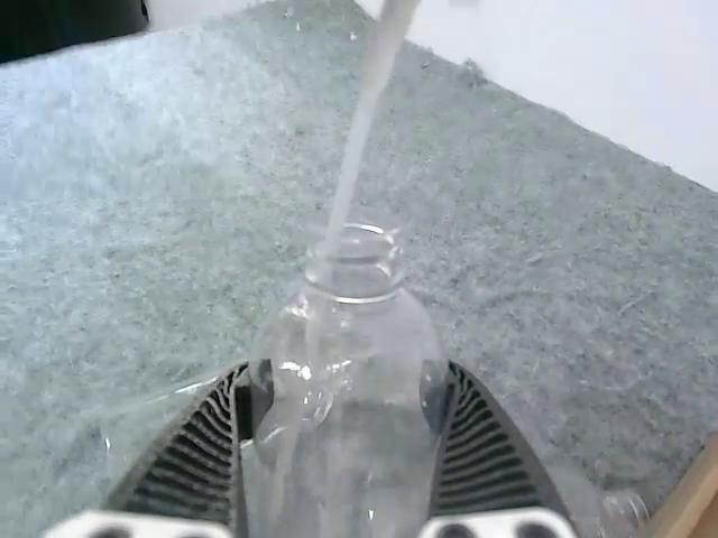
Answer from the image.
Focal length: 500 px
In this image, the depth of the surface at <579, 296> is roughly 296 mm.
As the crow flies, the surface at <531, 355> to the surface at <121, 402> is 205 mm.
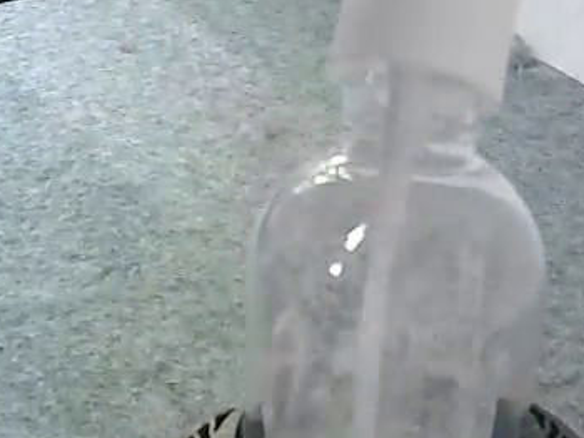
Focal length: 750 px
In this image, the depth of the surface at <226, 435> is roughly 116 mm.
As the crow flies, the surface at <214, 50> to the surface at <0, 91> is 119 mm.
